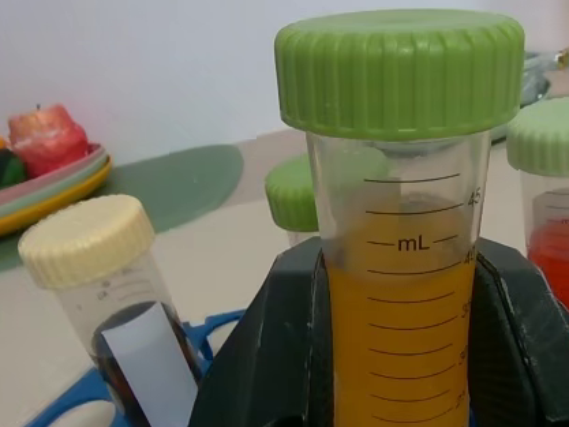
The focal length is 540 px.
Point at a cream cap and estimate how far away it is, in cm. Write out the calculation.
Pixel: (93, 238)
Endpoints: (27, 269), (145, 214)
Span in the image = sqrt((145 - 27)**2 + (269 - 214)**2) = 130 px
Actual span ~ 3.5 cm
Depth = focal length * actual span / span in the image = 540 * 3.5 / 130 = 14.5 cm
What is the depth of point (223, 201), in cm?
46.5
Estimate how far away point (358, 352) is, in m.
0.085
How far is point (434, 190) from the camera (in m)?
0.073
